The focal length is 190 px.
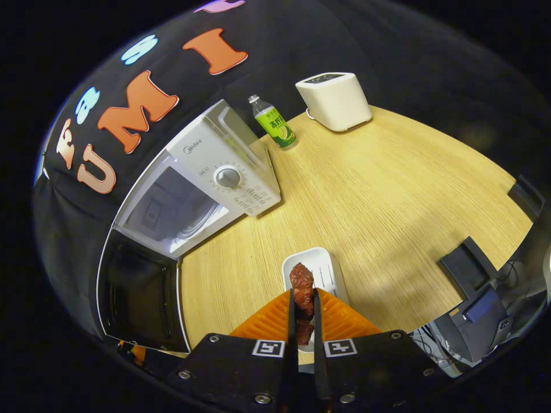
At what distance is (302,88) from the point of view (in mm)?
387

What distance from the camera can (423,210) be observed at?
0.682 feet

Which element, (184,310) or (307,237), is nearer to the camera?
(307,237)

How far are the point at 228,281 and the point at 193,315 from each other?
7.28 inches

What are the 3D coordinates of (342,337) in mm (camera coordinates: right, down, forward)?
(29, 73, 62)

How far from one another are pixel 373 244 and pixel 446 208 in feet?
0.451

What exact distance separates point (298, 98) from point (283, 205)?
52.7 centimetres

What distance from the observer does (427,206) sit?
0.677 feet

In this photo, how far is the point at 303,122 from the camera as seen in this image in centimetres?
58.6

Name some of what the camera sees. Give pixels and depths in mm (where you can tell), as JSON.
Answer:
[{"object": "cream toaster", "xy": [334, 101], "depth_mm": 341}, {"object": "green-labelled plastic bottle", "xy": [272, 123], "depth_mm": 454}, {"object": "pale wooden table", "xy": [392, 190], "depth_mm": 260}, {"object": "small white rectangular tray", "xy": [323, 270]}]

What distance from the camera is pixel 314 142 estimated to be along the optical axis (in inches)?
18.47

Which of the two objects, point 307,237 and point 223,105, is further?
point 223,105

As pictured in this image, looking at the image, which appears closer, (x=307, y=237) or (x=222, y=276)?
(x=307, y=237)

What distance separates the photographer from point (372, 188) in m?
0.286

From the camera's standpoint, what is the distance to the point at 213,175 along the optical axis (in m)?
0.312

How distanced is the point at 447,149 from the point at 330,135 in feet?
1.021

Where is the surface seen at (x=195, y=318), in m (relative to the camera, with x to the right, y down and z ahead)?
(-0.224, 0.322, 0.354)

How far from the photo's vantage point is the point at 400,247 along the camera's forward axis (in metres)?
0.205
